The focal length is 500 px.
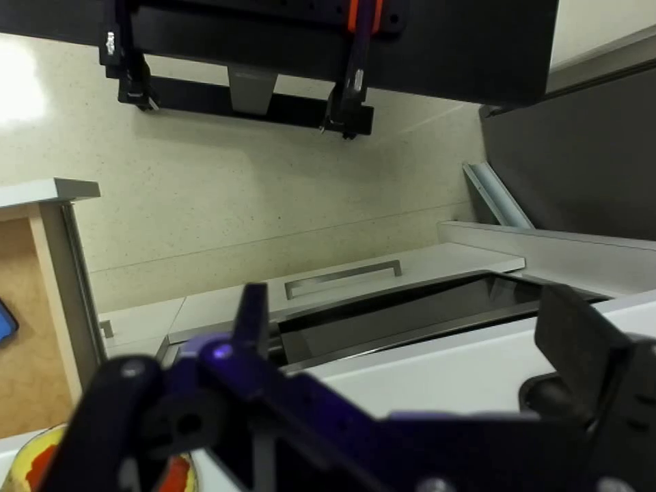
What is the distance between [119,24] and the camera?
400 mm

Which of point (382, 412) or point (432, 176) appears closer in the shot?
point (382, 412)

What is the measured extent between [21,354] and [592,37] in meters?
1.636

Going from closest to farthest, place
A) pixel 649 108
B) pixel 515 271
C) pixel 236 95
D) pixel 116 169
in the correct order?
pixel 649 108, pixel 515 271, pixel 236 95, pixel 116 169

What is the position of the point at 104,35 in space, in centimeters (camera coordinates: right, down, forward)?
(-18.0, -16.9, 39.8)

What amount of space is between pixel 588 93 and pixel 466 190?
1.597 feet

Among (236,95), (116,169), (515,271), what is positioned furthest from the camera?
(116,169)

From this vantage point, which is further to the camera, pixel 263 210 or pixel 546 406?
pixel 263 210

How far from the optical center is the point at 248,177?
1354mm

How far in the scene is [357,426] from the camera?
8.5 centimetres

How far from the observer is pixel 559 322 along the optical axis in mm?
150

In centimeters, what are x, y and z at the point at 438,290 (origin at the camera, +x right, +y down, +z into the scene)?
(19.6, 8.0, 90.4)

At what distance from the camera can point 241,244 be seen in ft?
4.481

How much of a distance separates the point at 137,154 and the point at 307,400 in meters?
1.339

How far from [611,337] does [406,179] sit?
4.334 ft

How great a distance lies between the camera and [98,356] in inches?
23.90

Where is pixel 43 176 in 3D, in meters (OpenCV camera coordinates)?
(-0.739, -0.180, 1.274)

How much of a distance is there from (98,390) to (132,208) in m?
1.312

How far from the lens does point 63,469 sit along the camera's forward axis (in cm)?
7.9

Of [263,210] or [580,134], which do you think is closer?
[580,134]

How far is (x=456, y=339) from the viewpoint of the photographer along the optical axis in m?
0.535

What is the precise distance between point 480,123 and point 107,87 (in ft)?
3.338

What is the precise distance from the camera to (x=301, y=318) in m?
0.861
